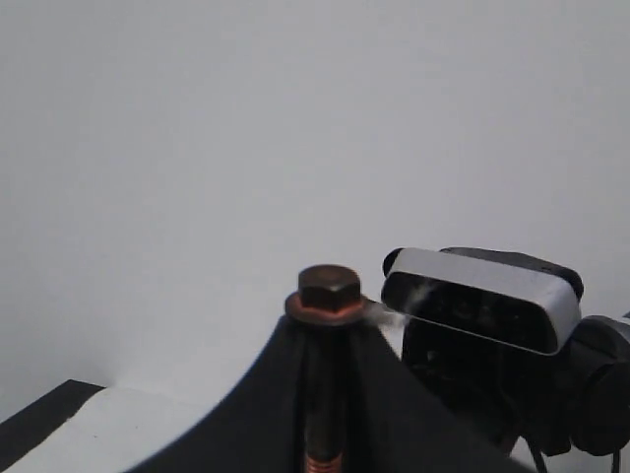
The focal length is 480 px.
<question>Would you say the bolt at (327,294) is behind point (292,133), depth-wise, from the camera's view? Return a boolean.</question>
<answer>false</answer>
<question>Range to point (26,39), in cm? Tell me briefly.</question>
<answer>In this image, the depth of point (26,39) is roughly 63.8 cm.</answer>
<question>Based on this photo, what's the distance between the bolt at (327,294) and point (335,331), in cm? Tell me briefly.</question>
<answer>The distance separating the bolt at (327,294) and point (335,331) is roughly 0.8 cm.</answer>
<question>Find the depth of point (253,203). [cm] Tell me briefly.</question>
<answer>Point (253,203) has a depth from the camera of 62.9 cm.</answer>
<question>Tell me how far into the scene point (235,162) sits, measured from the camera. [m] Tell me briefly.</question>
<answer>The estimated depth of point (235,162) from the camera is 0.619 m.</answer>
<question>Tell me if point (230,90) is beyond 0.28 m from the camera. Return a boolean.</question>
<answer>true</answer>
